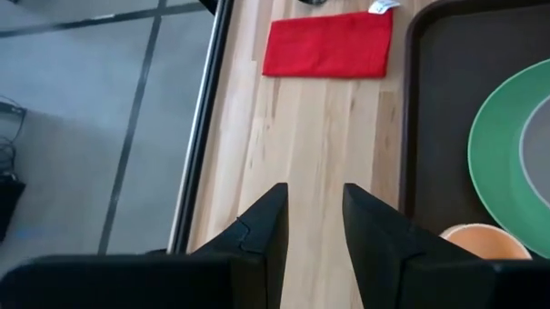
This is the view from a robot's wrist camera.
Operator: The gripper should point straight at the orange cup. How far must it move in each in-plane direction? Use a full sentence.
Robot: The sideways and vertical offset from the gripper's axis to the orange cup is 0.190 metres right and 0.143 metres down.
Operator: Compute the x-y correction (gripper frame, no approach) needed to point the gripper at the green plate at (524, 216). Use a full sentence.
Robot: The alignment correction needed for the green plate in the gripper frame is 0.268 metres right and 0.143 metres down.
Operator: would 0.4 metres of forward travel leave the gripper short of the orange cup
Robot: No.
Operator: Is the green plate beyond where the jaws end up after a 0.35 metres advance along their pointing direction?
Robot: No.
